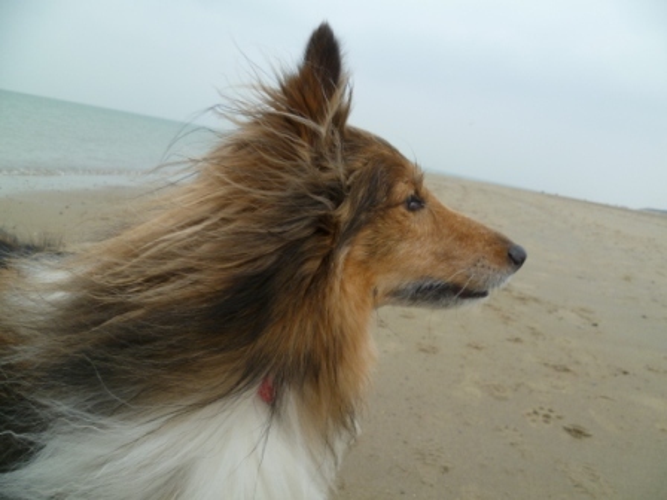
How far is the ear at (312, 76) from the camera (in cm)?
49.0
